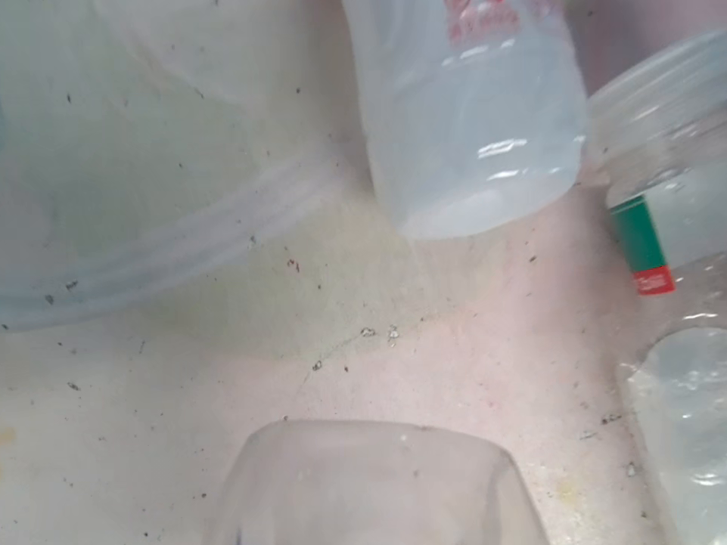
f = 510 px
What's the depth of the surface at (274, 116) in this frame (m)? 0.184 metres
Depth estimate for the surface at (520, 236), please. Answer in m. 0.185 metres
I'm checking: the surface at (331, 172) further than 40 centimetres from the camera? No
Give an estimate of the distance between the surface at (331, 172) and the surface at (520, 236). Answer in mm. 70 millimetres
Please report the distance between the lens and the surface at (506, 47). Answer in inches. 4.9 inches
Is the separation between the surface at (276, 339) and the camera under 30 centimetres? Yes
